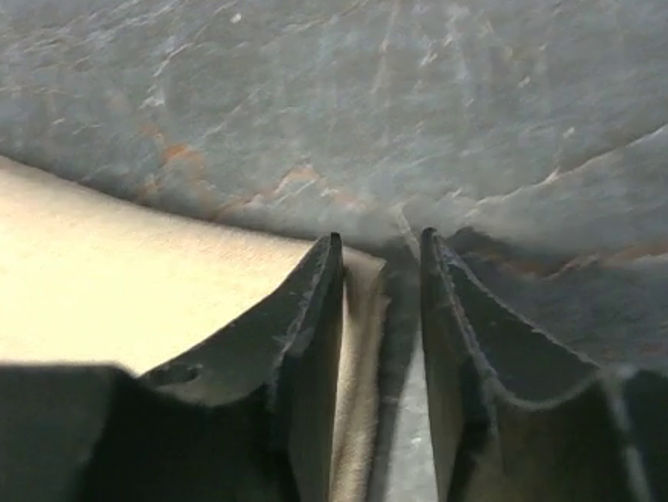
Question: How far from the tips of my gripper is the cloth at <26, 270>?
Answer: 146 millimetres

